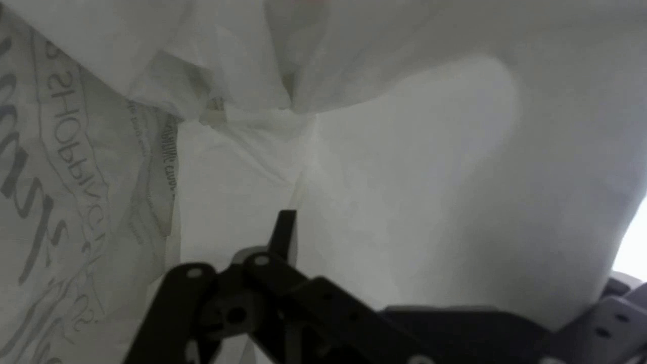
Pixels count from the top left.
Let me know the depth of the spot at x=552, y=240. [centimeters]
12.2 centimeters
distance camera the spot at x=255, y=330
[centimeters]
11.4 centimeters
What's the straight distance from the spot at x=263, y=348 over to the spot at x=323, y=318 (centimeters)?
3.7 centimeters
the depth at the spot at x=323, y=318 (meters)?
0.083 meters
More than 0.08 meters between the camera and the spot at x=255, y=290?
yes
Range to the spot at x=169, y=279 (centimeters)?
10.3 centimeters
